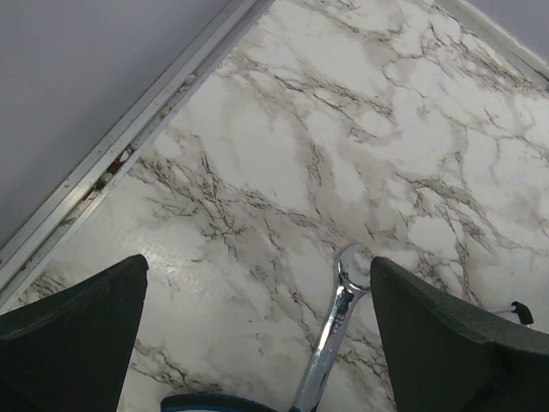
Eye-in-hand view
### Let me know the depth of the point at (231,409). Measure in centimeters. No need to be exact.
~29 cm

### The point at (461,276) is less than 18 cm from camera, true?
no

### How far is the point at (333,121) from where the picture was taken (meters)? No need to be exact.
~0.39 m

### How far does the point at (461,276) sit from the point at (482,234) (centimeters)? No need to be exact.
~5 cm

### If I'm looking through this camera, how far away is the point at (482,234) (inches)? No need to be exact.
~16 in

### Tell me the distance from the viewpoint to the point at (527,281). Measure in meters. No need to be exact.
~0.40 m

